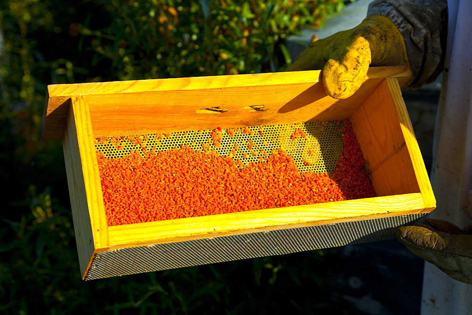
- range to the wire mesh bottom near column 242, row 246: 0.621 meters.
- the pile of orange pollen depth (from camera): 0.688 meters.
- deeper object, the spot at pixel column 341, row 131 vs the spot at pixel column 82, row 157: The spot at pixel column 341, row 131.
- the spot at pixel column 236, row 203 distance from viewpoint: 0.669 meters.
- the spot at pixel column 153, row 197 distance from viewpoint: 0.656 meters.
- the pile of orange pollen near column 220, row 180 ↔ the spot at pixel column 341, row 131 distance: 0.162 meters.
